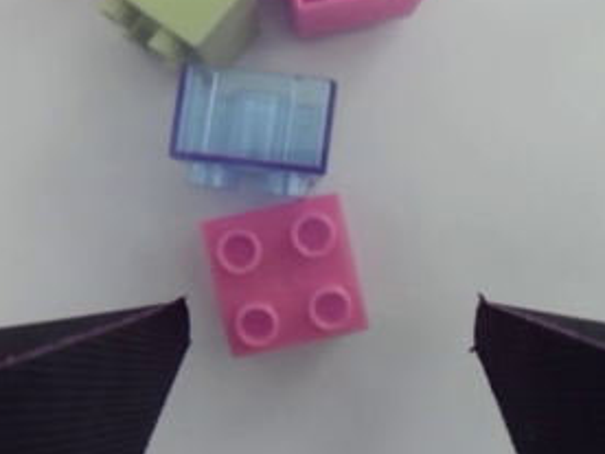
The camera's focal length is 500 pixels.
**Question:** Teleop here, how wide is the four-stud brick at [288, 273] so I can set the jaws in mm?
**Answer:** 31 millimetres.

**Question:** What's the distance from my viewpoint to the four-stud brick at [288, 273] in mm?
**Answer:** 105 millimetres.

